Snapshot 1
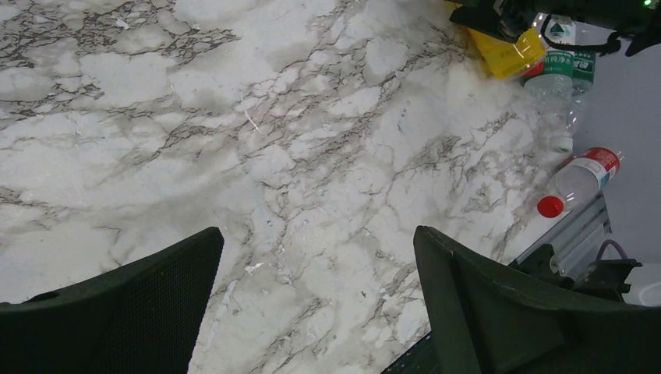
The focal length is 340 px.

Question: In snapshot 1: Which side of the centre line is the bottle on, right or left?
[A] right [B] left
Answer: [A]

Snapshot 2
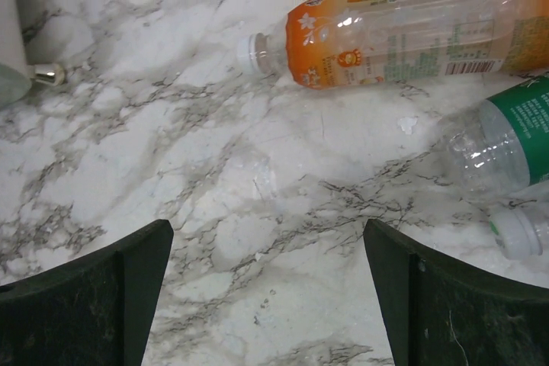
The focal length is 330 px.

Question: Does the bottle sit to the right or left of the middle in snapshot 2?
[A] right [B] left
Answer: [A]

